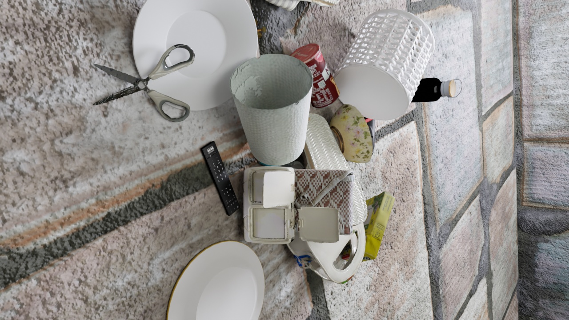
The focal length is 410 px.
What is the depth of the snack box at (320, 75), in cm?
87.0
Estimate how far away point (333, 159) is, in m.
0.842
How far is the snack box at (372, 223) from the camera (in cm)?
104.0
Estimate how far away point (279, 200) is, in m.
0.668
